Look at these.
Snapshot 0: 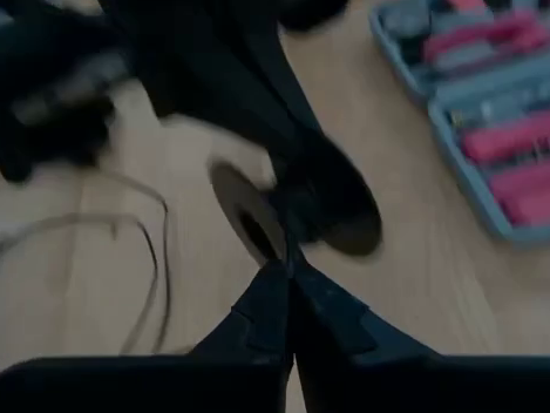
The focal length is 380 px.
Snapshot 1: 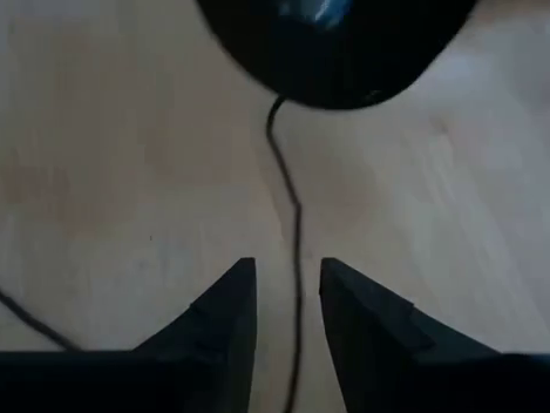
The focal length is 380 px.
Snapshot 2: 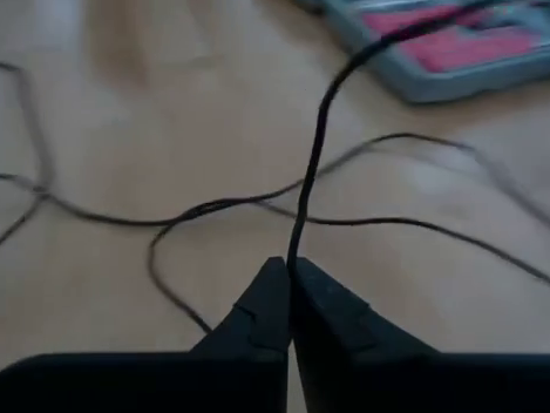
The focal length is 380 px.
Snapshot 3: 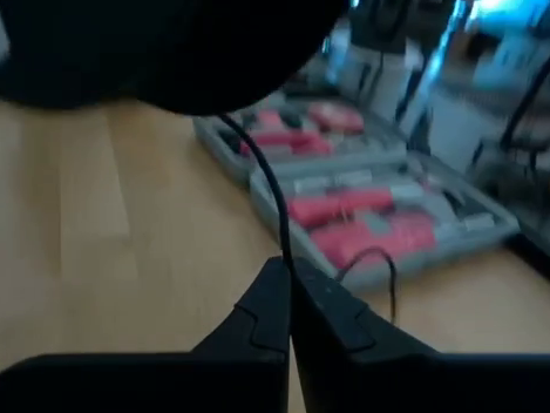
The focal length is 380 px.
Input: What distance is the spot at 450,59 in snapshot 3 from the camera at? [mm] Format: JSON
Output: {"estimate_mm": 4366}
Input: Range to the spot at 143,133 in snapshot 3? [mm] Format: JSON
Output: {"estimate_mm": 367}
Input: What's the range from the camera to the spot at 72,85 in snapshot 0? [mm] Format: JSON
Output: {"estimate_mm": 148}
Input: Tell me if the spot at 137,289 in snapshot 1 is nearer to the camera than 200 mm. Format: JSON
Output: {"estimate": true}
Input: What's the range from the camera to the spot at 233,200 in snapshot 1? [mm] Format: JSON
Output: {"estimate_mm": 142}
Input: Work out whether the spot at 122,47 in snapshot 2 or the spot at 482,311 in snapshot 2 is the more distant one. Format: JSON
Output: {"estimate": "spot at 122,47 in snapshot 2"}
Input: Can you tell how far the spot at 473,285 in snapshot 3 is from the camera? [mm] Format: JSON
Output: {"estimate_mm": 288}
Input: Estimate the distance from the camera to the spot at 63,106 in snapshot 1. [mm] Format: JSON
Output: {"estimate_mm": 144}
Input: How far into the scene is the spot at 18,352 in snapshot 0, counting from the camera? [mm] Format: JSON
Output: {"estimate_mm": 285}
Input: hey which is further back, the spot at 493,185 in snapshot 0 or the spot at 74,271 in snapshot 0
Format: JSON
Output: {"estimate": "spot at 74,271 in snapshot 0"}
